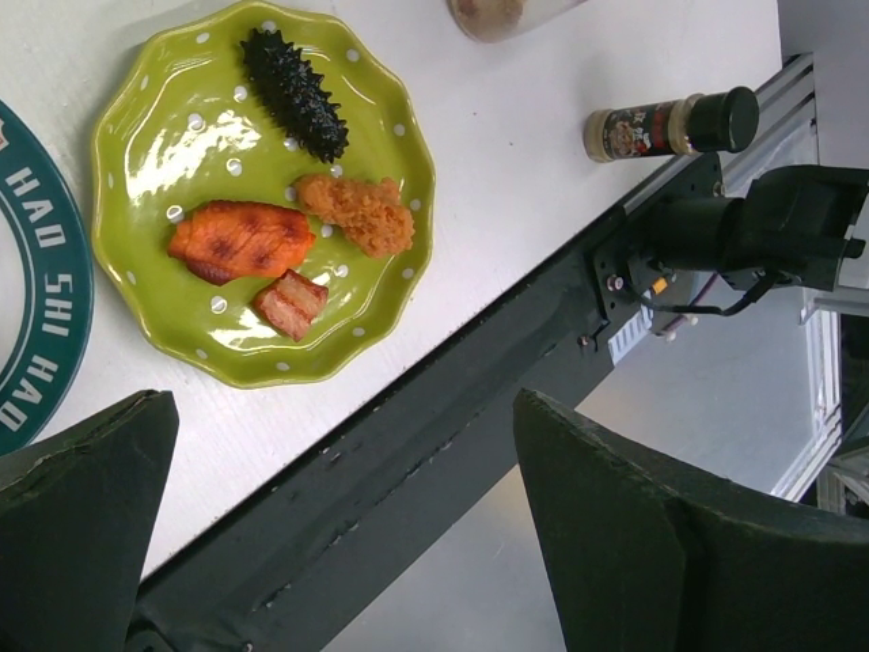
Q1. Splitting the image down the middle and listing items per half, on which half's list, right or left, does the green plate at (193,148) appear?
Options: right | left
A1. left

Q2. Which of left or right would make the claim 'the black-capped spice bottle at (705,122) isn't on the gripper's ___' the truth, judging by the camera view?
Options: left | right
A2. left

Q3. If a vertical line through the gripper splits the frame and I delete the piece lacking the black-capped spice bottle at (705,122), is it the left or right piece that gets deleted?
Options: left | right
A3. left

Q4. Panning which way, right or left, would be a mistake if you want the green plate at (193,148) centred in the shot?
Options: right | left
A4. right

